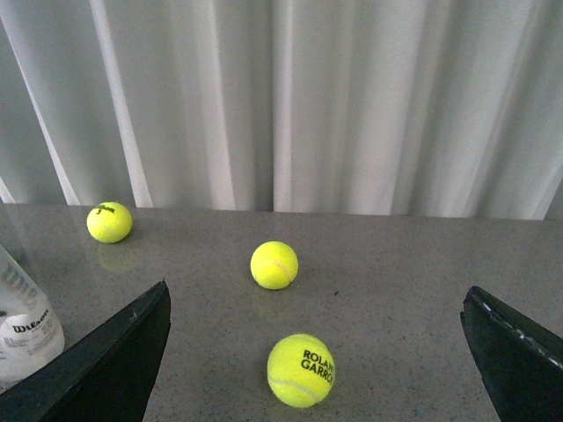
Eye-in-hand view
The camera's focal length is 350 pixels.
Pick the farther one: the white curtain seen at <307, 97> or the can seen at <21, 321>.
the white curtain
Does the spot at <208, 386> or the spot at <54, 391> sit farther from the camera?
the spot at <208, 386>
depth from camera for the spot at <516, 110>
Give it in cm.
61.3 cm
